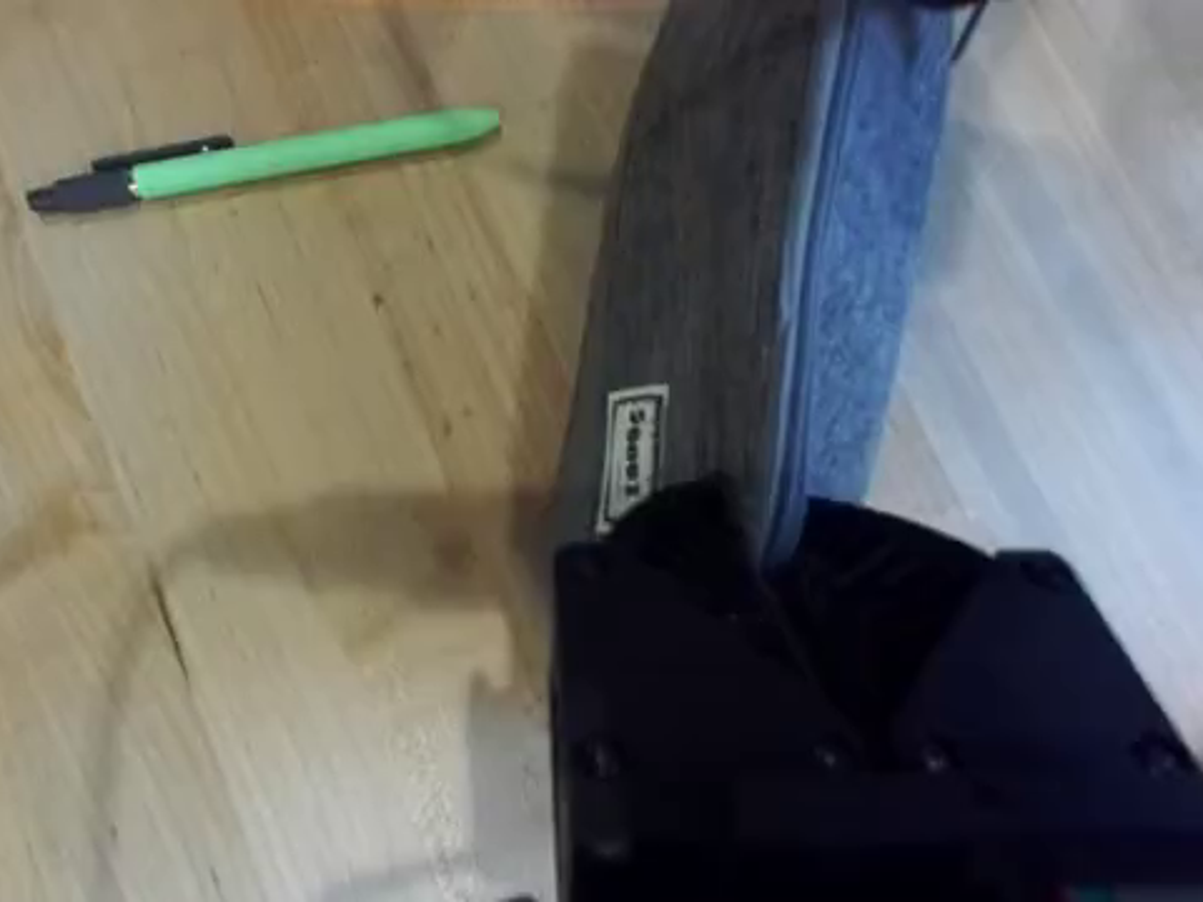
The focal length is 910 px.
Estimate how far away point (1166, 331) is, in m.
0.278
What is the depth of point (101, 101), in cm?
29.5
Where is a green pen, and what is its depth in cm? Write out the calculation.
Position in the image: (191, 166)
Endpoints: (30, 196), (498, 111)
Apparent size = sqrt((498 - 30)**2 + (196 - 111)**2) = 476 px
True size ~ 14.8 cm
Distance = focal length * true size / apparent size = 910 * 14.8 / 476 = 28.3 cm
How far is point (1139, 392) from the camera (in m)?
0.275
